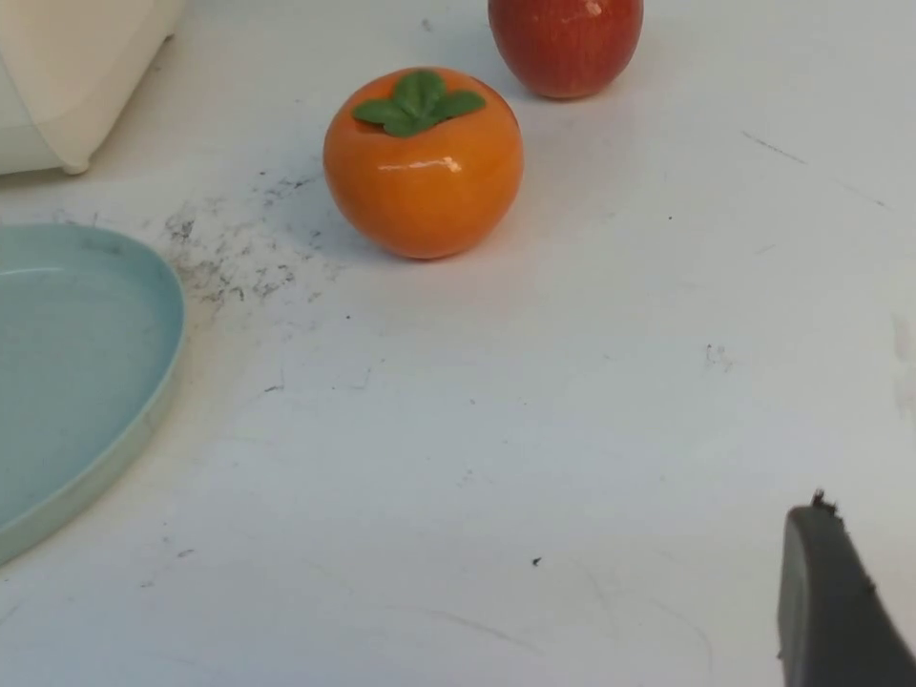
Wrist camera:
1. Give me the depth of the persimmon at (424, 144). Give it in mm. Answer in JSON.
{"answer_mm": 336}
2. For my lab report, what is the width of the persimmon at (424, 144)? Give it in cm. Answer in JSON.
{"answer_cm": 8.0}
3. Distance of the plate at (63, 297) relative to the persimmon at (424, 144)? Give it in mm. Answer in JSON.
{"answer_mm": 169}
